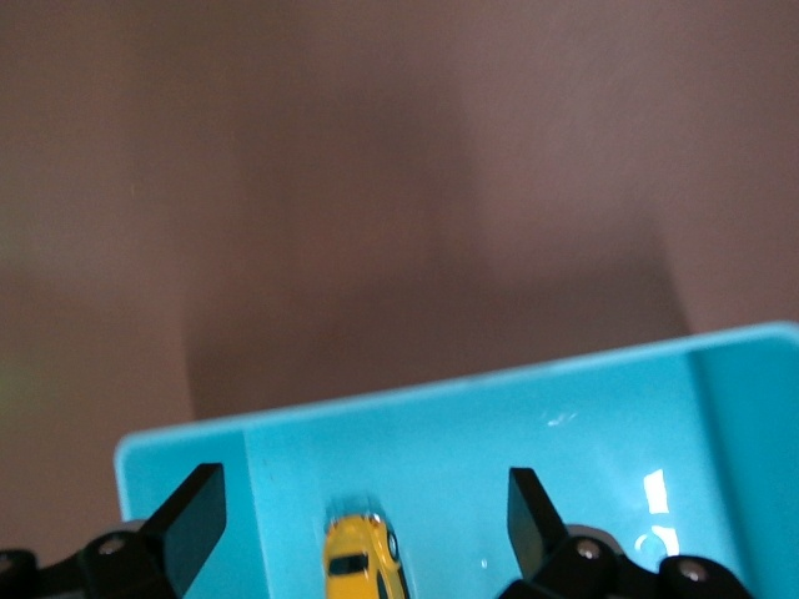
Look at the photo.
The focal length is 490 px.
forward reach from the fingertips to the car (mm) ... 114
horizontal and vertical end effector correction for the car (mm; positive means right and down) ... (-12, +104)
